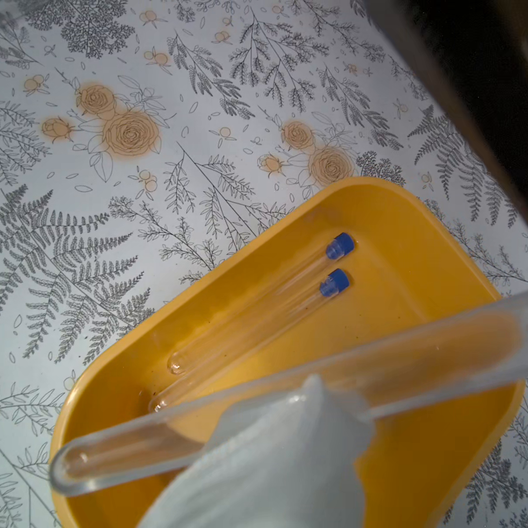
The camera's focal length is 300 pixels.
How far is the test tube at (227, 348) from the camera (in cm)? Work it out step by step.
Physical span ≈ 16.3 cm
Opposite edges: (150, 402), (342, 270)
Span in pixels = √((342 - 150)² + (402 - 270)²) = 233 px
Distance = focal length × physical span / span in pixels = 300 × 16.3 / 233 = 21.0 cm
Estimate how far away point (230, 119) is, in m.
0.245
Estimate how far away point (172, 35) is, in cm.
25.4
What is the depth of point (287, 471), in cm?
6.3
